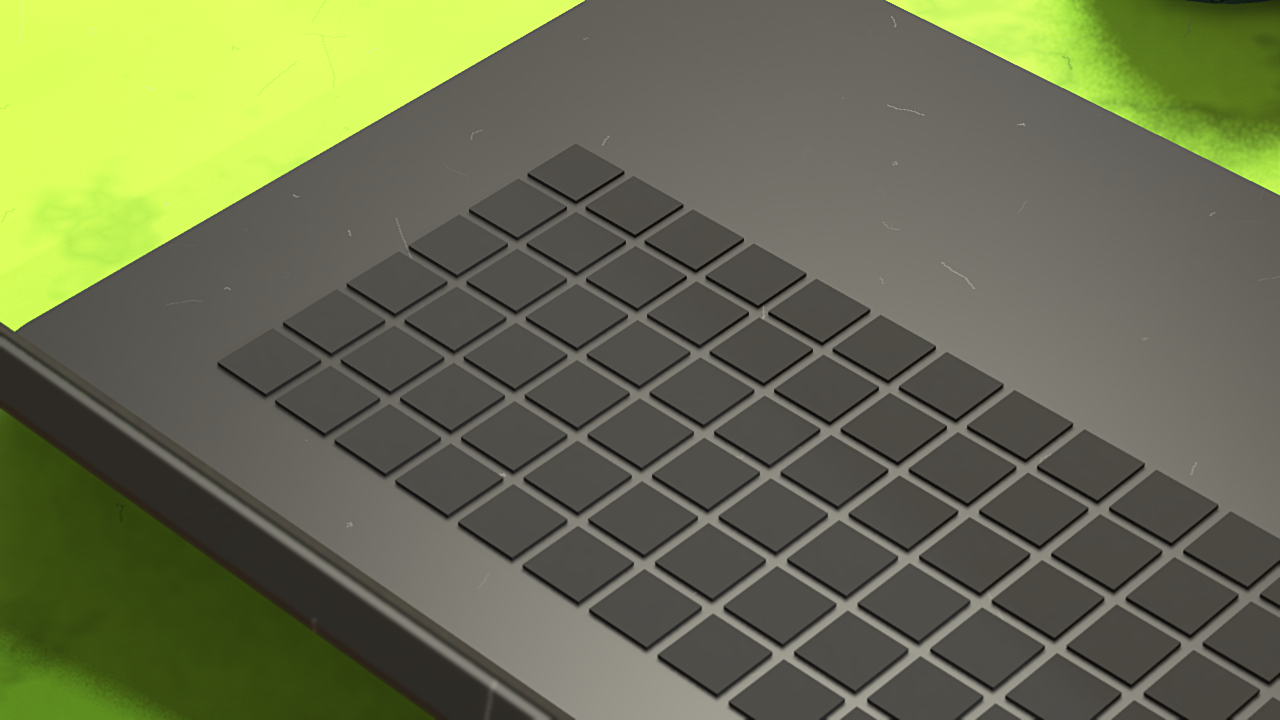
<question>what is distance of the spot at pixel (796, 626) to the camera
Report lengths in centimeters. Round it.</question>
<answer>67 cm</answer>
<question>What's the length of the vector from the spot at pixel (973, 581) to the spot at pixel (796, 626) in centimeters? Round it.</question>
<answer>4 cm</answer>
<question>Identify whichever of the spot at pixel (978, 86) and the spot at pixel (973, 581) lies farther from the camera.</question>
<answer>The spot at pixel (978, 86)</answer>
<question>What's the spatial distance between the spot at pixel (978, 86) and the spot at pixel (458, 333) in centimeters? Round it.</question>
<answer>15 cm</answer>
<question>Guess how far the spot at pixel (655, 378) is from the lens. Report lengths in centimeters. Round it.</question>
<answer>74 cm</answer>
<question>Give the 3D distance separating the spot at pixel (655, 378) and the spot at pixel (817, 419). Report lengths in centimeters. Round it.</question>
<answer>4 cm</answer>
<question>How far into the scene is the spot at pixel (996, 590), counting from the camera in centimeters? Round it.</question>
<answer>68 cm</answer>
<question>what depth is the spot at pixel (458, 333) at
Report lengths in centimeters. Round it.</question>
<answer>75 cm</answer>
